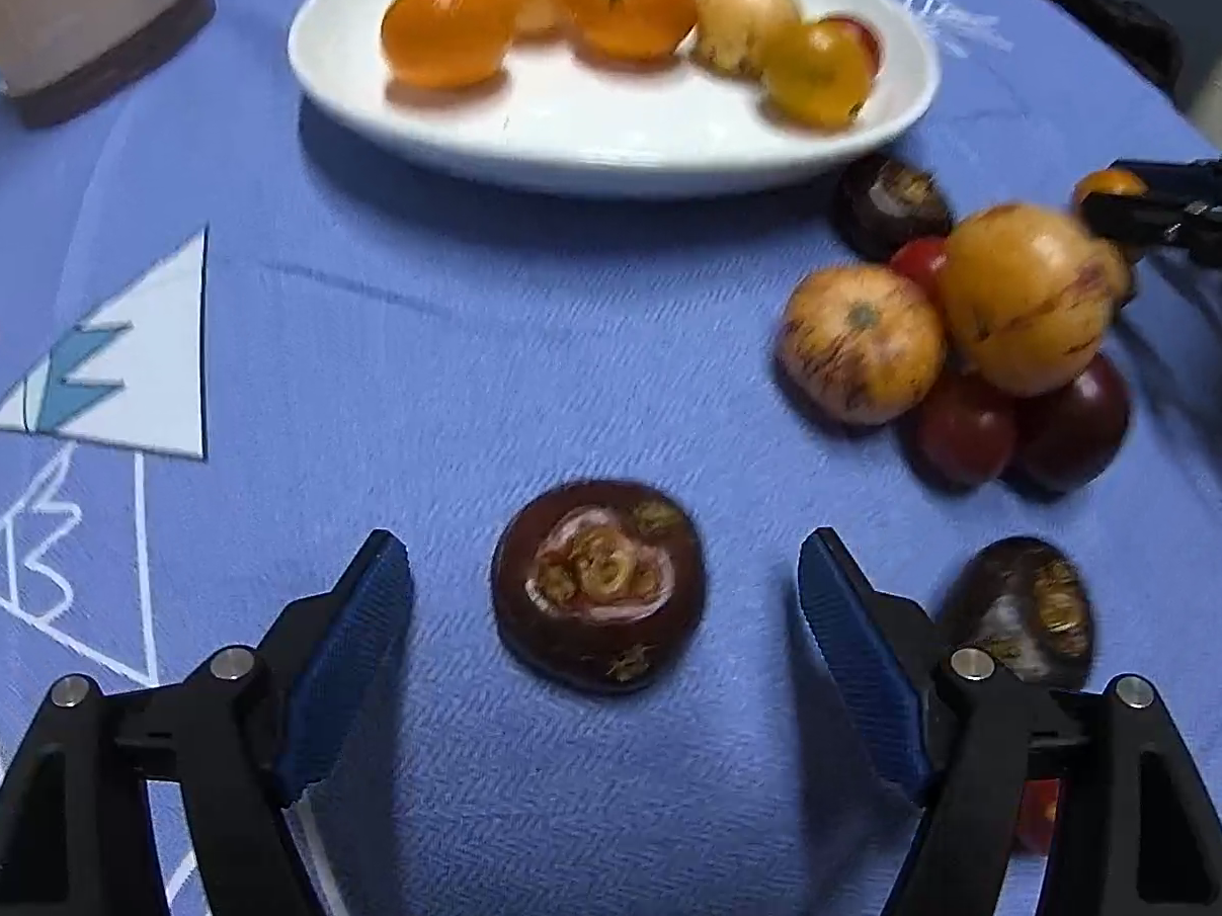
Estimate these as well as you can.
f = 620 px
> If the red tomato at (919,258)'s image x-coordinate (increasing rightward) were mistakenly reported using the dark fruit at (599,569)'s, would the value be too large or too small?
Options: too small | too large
too small
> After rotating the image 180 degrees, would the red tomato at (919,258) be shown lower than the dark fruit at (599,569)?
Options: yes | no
yes
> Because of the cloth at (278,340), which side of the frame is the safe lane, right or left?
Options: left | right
right
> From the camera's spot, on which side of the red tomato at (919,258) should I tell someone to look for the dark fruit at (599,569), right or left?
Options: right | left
left
